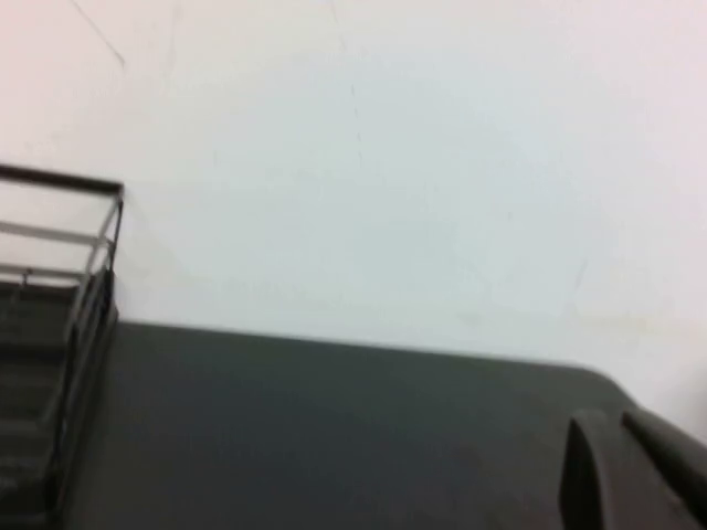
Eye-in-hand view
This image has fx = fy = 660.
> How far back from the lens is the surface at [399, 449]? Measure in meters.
0.541m
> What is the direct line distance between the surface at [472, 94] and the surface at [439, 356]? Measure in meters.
0.271m
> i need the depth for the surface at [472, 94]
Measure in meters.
0.618m
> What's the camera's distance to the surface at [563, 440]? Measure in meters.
0.632m
